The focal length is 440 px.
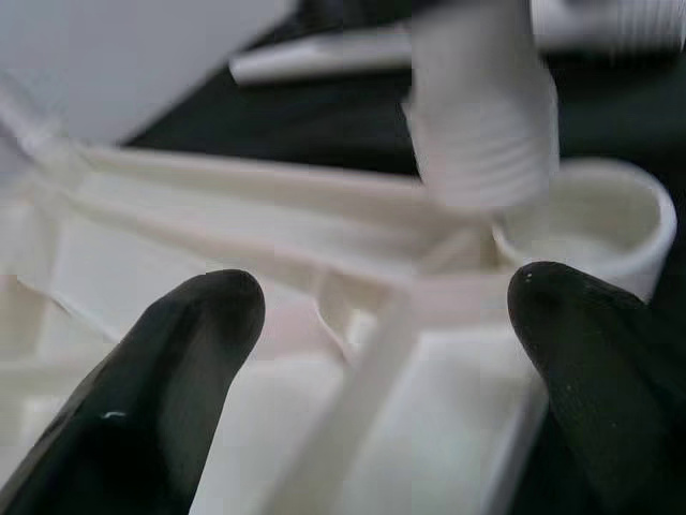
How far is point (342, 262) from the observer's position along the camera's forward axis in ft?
0.632

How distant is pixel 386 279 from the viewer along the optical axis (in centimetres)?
17.6

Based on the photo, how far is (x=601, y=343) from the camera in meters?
0.071

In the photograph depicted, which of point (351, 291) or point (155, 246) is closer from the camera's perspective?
point (351, 291)

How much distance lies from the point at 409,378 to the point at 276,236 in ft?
0.347

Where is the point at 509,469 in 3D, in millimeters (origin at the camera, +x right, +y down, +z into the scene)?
(47, 63, 128)

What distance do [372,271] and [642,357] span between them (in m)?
0.123

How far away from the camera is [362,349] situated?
0.549ft

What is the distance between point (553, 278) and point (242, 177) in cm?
22.0

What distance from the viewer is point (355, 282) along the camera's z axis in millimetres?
184

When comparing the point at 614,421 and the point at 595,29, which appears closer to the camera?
the point at 614,421

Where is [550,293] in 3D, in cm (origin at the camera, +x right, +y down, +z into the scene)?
(4.0, 0.7, 8.7)

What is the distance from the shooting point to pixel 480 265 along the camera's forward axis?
16.8 cm

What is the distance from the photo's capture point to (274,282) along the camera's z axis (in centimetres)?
21.0

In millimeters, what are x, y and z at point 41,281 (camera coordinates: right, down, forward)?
(-215, 16, 295)

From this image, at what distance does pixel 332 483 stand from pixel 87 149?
393mm

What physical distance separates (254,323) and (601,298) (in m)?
0.070

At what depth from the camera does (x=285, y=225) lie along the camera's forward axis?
22.6 cm

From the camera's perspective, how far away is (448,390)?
0.478ft

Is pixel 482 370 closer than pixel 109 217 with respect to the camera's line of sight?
Yes

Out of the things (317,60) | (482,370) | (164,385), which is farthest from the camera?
(317,60)

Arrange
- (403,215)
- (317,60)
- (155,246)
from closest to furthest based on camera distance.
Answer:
(403,215) → (155,246) → (317,60)

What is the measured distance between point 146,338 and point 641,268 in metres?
0.143
